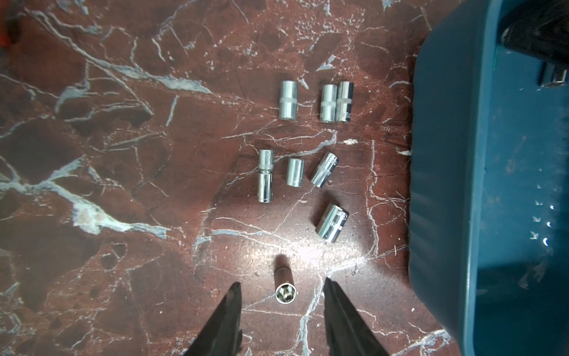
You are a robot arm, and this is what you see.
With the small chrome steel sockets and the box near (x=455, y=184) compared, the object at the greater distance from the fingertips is the box.
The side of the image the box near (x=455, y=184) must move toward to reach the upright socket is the left.
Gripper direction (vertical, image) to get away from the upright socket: up.
